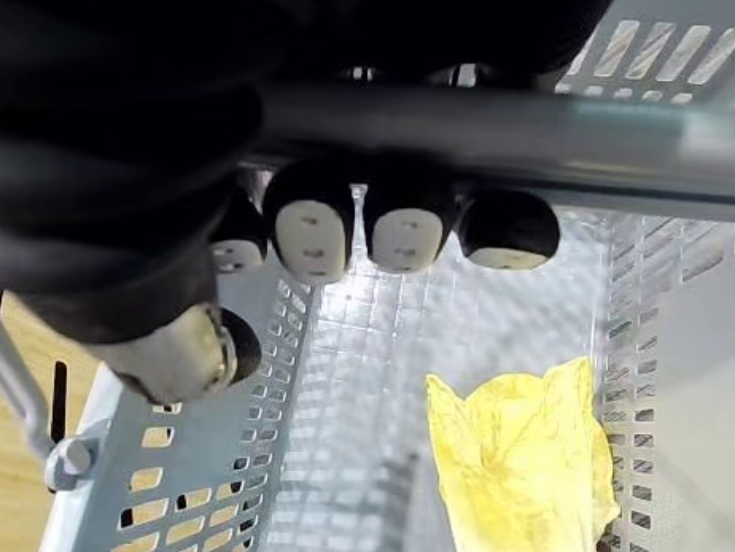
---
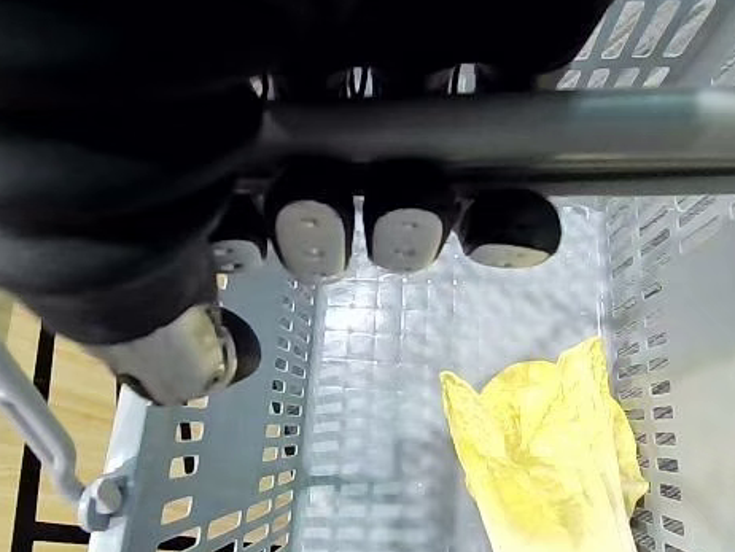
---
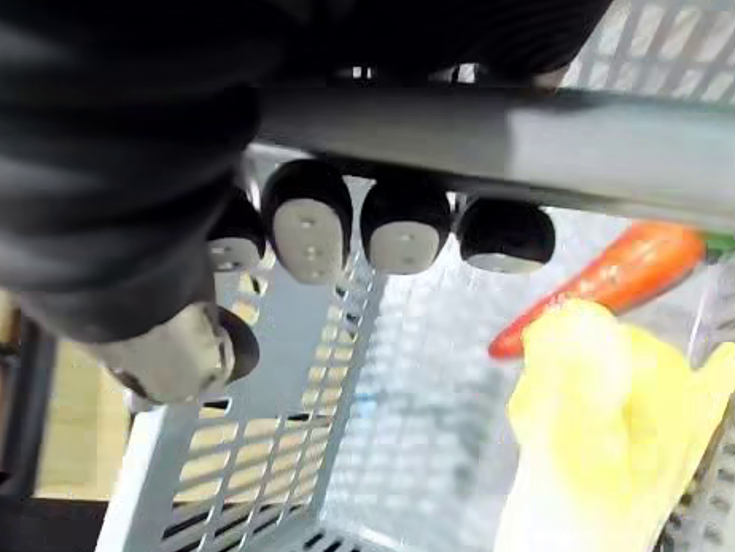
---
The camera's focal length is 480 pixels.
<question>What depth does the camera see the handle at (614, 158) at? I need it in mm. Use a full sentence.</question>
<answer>Along the camera's viewing axis, the handle at (614, 158) is 73 millimetres out.</answer>
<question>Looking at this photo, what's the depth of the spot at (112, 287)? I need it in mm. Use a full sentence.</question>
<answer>The range from the camera to the spot at (112, 287) is 60 millimetres.</answer>
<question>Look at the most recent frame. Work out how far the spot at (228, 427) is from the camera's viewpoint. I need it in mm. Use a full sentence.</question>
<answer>Seen from the camera, the spot at (228, 427) lies at a depth of 223 millimetres.</answer>
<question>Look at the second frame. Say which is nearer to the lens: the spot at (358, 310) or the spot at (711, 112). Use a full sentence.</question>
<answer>Checking the spot at (358, 310) against the spot at (711, 112), the one with less depth is the spot at (711, 112).</answer>
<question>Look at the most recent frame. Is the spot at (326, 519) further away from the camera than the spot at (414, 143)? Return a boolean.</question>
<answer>True</answer>
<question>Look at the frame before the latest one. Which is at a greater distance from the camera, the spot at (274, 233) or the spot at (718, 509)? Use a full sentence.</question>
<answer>Comparing the spot at (718, 509) and the spot at (274, 233), the more distant object is the spot at (718, 509).</answer>
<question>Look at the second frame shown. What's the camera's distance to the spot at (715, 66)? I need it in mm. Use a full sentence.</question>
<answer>The estimated depth of the spot at (715, 66) from the camera is 231 millimetres.</answer>
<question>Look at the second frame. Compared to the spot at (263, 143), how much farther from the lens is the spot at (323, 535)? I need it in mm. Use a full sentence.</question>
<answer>Taking the spot at (263, 143) as the reference, the spot at (323, 535) is farther away by 227 millimetres.</answer>
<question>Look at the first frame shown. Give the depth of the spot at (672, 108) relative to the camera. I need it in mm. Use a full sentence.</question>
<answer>Measured from the camera, the spot at (672, 108) is 83 millimetres away.</answer>
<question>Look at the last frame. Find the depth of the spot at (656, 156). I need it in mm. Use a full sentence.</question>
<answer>By my estimate, the spot at (656, 156) is 72 millimetres from the camera.</answer>
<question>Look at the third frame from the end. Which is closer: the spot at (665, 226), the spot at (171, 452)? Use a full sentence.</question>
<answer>Comparing the spot at (665, 226) and the spot at (171, 452), the smaller distance from the camera belongs to the spot at (171, 452).</answer>
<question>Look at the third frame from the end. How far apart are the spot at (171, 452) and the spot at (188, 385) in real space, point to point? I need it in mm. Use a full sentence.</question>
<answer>The 3D distance between the spot at (171, 452) and the spot at (188, 385) comes to 131 millimetres.</answer>
